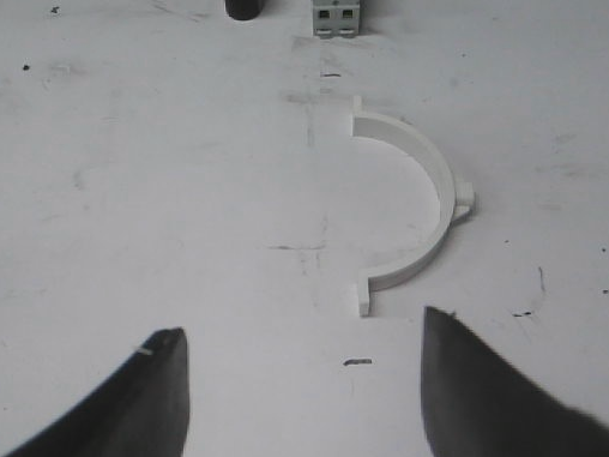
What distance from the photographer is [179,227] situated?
0.376 meters

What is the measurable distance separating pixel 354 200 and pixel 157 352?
0.949 feet

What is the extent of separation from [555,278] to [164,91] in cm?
29.3

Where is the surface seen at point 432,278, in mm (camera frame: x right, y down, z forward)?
(76, 30, 353)

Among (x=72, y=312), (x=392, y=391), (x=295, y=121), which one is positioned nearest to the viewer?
(x=392, y=391)

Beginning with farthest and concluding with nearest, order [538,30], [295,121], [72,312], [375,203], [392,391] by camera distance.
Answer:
[538,30]
[295,121]
[375,203]
[72,312]
[392,391]

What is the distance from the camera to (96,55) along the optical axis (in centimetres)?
45.2

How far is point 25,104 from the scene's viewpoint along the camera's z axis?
1.411 ft

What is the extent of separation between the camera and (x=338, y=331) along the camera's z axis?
1.114ft

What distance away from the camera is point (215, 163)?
1.310ft

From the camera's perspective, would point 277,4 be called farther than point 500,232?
Yes

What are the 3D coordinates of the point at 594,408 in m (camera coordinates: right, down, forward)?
(0.150, 0.093, 0.314)

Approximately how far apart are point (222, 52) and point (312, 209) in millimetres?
157

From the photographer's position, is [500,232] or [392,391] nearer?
[392,391]

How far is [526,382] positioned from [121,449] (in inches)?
2.32

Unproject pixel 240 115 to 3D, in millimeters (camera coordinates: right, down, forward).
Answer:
(-46, -81, 419)

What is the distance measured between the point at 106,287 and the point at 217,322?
0.239ft

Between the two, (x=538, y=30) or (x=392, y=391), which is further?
(x=538, y=30)

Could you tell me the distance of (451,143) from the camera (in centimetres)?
40.1

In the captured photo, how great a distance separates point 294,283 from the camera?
0.355 m

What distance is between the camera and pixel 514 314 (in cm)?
34.0

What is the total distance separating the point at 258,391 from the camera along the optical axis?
32.5 centimetres

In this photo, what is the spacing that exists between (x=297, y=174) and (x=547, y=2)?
0.815 feet
